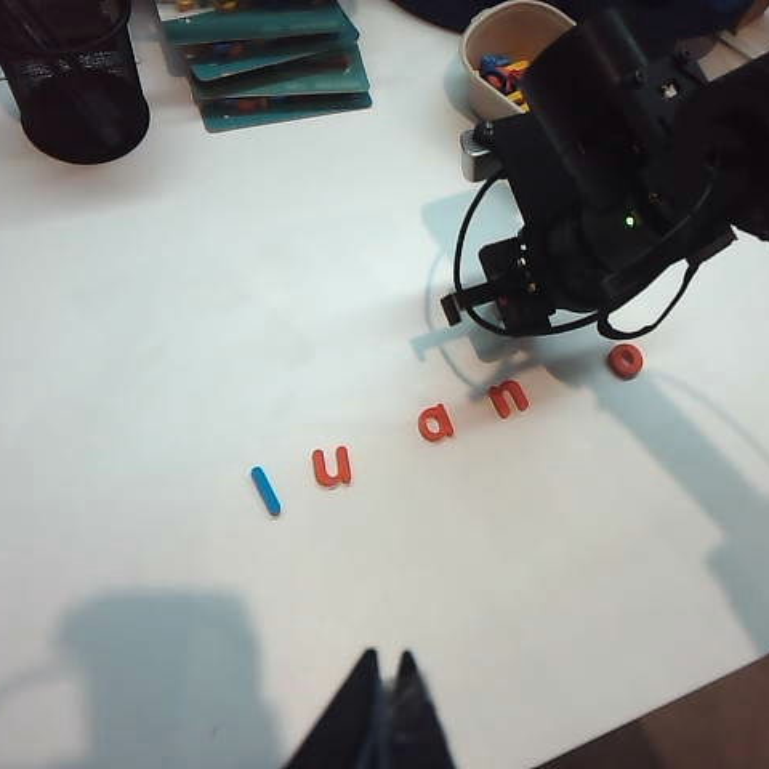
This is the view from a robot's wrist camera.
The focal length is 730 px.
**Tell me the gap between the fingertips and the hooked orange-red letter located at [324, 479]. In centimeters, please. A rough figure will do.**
Roughly 37 centimetres.

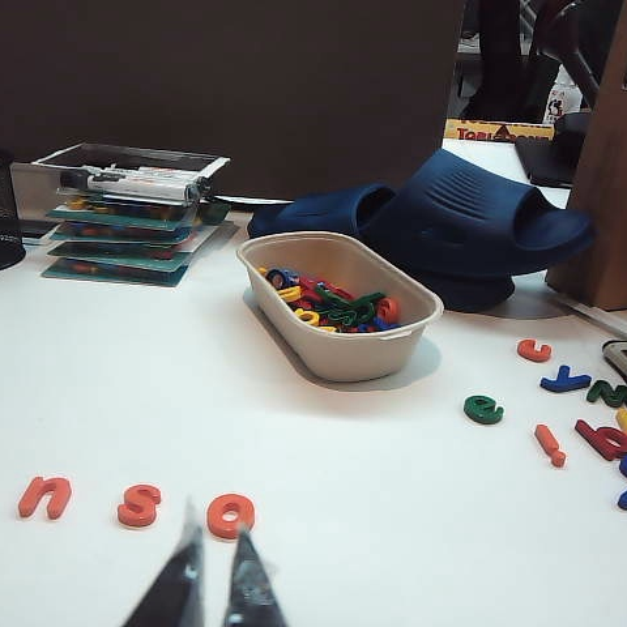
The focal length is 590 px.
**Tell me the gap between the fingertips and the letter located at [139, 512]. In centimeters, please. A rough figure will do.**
Roughly 23 centimetres.

